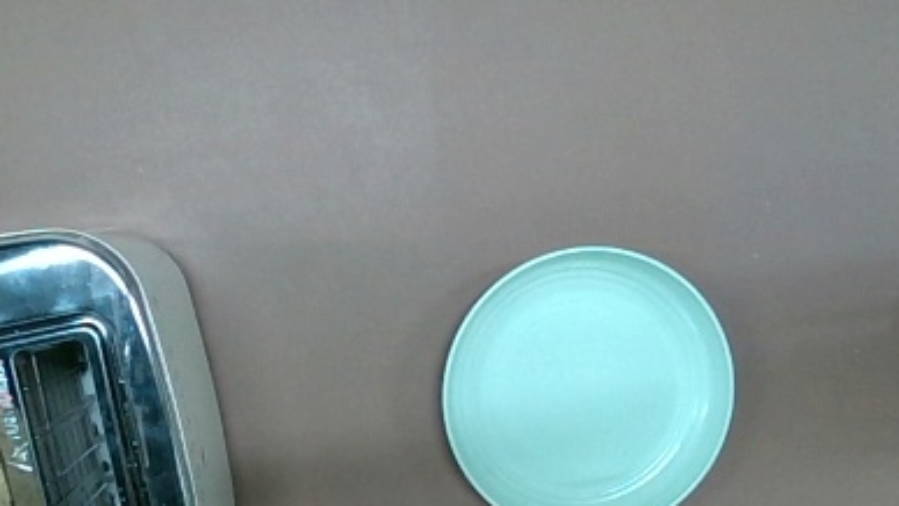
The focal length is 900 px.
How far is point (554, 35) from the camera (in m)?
0.60
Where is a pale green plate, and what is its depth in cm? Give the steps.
Position in the image: (591, 367)
Endpoints: (483, 497), (692, 288)
Span in pixels = √((692 - 483)² + (497 - 288)²) = 296 px
Physical span ≈ 19.8 cm
Depth = focal length × physical span / span in pixels = 900 × 19.8 / 296 = 60.2 cm
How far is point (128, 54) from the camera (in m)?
0.60
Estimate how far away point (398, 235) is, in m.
0.61
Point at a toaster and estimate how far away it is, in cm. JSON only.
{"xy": [75, 333], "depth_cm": 43.3}
